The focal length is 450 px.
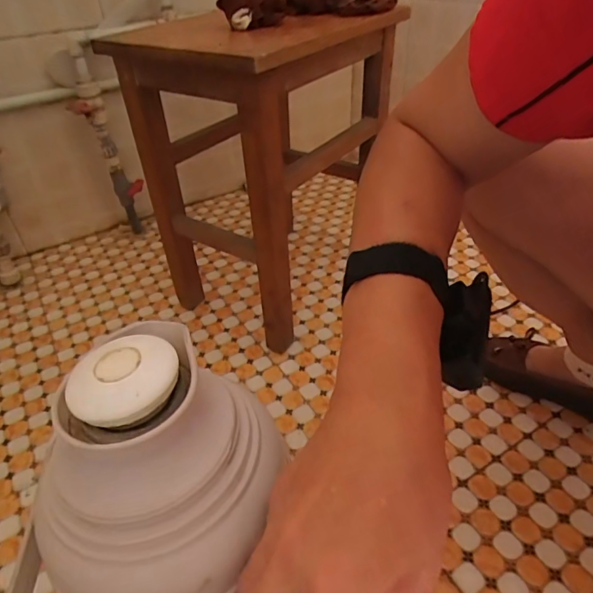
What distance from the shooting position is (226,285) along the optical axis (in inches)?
34.80

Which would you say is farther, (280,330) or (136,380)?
(280,330)

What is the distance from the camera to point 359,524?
185 millimetres

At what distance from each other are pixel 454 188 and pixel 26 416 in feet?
2.195

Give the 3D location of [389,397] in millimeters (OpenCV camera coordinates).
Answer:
(43, 47, 212)

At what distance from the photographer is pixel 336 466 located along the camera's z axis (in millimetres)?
206

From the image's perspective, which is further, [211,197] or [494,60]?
[211,197]

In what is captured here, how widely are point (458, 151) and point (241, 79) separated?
26.0 cm

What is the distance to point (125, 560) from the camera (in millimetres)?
213

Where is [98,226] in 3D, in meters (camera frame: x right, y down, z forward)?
(-0.450, -0.158, 1.022)

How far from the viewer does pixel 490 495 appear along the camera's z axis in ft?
1.779

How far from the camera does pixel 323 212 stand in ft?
3.572

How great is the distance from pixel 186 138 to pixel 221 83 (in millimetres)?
217

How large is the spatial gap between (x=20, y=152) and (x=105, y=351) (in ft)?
2.652

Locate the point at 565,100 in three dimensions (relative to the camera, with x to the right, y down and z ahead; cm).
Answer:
(13.9, -10.1, 23.4)

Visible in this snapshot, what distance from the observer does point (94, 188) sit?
0.961 metres

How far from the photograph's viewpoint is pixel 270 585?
201mm

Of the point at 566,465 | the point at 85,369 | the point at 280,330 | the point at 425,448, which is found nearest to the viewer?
the point at 425,448

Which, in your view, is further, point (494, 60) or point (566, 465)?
point (566, 465)

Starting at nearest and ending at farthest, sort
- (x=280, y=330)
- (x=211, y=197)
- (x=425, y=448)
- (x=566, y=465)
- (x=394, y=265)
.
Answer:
(x=425, y=448), (x=394, y=265), (x=566, y=465), (x=280, y=330), (x=211, y=197)

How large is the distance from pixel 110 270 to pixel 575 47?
2.908 ft

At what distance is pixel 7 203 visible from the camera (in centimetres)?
88.2

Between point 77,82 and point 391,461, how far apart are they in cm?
88.0
